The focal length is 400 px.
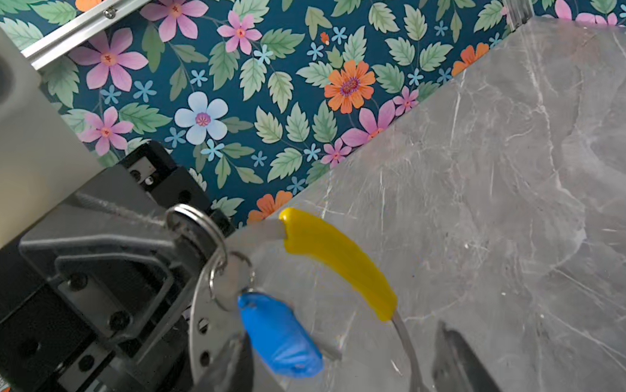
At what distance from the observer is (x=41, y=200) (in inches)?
7.02

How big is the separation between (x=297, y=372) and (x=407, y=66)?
697mm

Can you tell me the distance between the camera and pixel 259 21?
658 millimetres

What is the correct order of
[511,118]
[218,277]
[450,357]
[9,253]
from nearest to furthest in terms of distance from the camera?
[450,357] < [218,277] < [9,253] < [511,118]

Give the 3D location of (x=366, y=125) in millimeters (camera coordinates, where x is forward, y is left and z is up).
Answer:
(797, -111, 136)

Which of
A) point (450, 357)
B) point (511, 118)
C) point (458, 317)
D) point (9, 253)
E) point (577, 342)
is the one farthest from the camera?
point (511, 118)

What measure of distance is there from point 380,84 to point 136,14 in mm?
442

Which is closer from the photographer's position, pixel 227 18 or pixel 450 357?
pixel 450 357

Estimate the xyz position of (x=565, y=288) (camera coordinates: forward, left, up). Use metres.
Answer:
(0.376, -0.233, -0.077)

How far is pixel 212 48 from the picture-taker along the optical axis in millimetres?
658

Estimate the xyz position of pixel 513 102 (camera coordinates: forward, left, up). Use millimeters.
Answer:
(579, -305, 133)

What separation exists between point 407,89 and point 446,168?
27.8 cm

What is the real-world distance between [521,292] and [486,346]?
60 mm

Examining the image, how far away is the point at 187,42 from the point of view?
25.32 inches

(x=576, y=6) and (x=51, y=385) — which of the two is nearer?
(x=51, y=385)

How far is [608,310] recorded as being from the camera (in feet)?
1.134

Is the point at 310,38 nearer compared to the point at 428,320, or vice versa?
the point at 428,320

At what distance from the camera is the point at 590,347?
1.104ft

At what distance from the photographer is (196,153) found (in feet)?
2.404

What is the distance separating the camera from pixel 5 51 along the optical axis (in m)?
0.159

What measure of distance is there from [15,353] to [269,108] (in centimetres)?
59.9

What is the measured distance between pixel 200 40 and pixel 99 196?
547 millimetres

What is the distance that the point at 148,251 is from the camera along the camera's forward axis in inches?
5.53
